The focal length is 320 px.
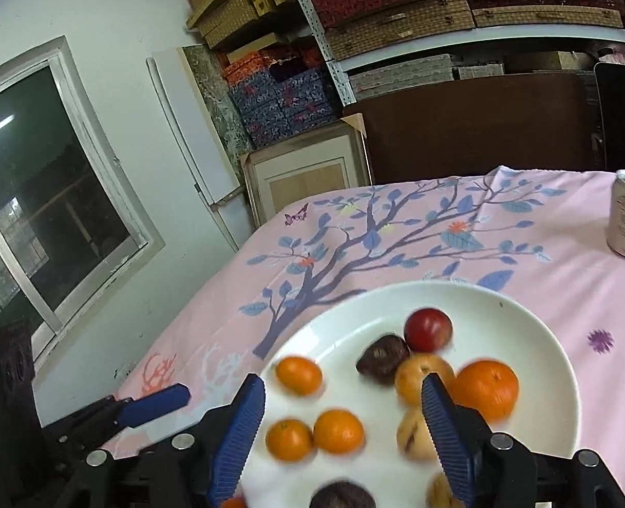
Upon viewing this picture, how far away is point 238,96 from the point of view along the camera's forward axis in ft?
4.783

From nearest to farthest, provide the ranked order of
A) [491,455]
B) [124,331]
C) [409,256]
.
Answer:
1. [491,455]
2. [409,256]
3. [124,331]

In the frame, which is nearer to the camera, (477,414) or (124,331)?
(477,414)

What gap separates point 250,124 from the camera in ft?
5.009

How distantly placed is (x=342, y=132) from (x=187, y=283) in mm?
923

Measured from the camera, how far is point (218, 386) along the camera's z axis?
1.063 ft

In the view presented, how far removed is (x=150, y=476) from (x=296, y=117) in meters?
1.498

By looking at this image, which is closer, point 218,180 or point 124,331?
point 124,331

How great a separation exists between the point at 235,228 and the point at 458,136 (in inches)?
43.91

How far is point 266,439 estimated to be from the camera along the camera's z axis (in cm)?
20.6

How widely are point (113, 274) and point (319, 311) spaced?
118.6 cm

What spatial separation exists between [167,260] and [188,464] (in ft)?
4.495

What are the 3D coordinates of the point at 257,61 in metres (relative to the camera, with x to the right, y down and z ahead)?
(-0.284, -0.940, 1.316)

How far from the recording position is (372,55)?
0.987 m

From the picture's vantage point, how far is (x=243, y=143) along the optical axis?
1579 mm

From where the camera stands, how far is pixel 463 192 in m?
0.463

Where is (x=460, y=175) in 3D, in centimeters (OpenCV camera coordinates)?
(51.9, -29.8, 102.7)

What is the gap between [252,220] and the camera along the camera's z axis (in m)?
1.661

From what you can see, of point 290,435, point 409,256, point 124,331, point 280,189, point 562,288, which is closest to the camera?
point 290,435

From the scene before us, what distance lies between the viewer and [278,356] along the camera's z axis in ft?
0.928

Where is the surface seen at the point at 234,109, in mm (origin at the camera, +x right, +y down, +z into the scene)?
(-418, -765, 1510)

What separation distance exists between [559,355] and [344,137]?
3.737 ft
